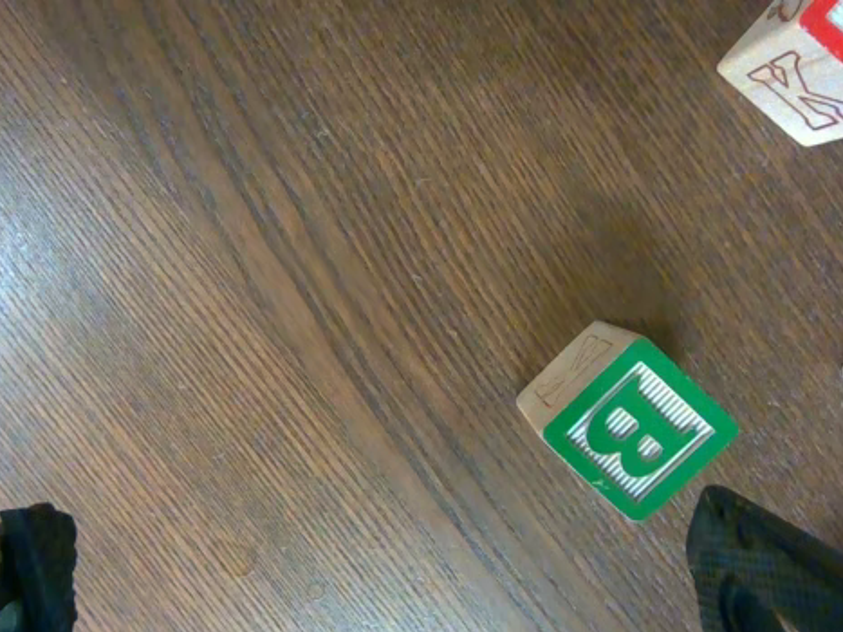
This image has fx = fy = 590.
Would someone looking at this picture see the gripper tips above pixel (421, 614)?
Yes.
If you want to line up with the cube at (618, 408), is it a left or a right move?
Right.
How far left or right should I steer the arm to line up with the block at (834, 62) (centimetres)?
Right by 11.8cm.
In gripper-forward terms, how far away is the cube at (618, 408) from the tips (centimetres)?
6.1cm.
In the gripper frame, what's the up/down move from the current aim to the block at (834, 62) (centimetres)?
Up by 6.8cm.
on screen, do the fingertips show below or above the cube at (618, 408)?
Below.
